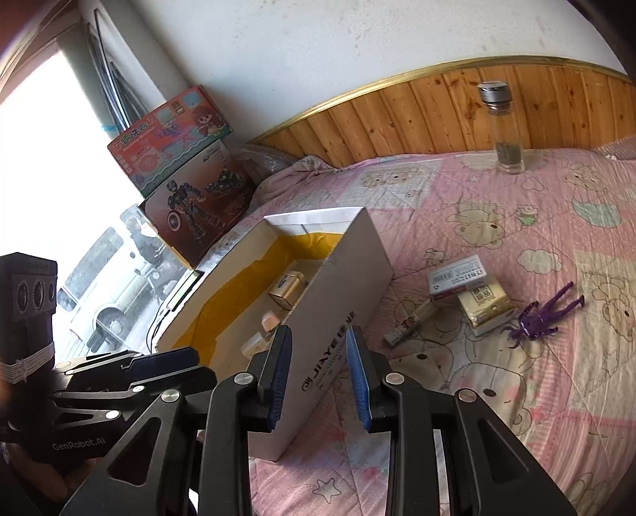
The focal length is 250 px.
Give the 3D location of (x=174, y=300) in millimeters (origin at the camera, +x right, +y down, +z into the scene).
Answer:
(-500, 108, 746)

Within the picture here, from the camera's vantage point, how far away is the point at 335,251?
0.821ft

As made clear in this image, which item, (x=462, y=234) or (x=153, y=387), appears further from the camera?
(x=462, y=234)

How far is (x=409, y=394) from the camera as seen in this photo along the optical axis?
70mm

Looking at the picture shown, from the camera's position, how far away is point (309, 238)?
1.306 feet

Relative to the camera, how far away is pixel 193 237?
0.830m

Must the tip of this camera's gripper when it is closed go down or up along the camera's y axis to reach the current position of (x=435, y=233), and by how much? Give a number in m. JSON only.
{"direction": "up", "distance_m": 0.095}

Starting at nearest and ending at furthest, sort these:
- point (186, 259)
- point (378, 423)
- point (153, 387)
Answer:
point (378, 423) → point (153, 387) → point (186, 259)

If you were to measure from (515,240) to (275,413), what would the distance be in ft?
1.191

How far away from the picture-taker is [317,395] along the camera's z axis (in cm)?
25.5

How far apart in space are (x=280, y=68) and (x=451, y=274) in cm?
76.2

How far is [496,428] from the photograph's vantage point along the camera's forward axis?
1.87 inches

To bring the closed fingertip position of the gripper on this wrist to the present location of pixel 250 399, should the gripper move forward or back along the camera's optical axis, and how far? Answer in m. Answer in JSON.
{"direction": "back", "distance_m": 0.057}

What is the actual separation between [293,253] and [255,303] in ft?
0.396

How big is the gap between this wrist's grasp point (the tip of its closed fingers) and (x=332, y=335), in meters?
0.132

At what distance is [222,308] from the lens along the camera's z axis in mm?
395

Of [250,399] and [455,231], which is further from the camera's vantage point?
[455,231]

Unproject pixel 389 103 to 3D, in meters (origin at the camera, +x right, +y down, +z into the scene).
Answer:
(0.188, -0.434, 0.512)

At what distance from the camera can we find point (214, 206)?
881mm

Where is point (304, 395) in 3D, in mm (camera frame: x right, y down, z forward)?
(-14, 136, 238)

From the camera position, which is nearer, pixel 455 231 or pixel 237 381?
pixel 237 381

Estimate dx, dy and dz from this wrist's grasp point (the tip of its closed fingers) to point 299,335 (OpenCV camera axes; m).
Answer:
(-0.018, 0.025, 0.092)

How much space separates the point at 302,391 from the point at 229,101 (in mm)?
1032

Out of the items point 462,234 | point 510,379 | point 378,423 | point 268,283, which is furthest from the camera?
point 268,283

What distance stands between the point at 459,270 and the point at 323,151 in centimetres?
67.6

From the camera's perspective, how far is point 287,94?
0.647 meters

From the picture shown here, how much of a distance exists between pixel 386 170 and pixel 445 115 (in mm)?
231
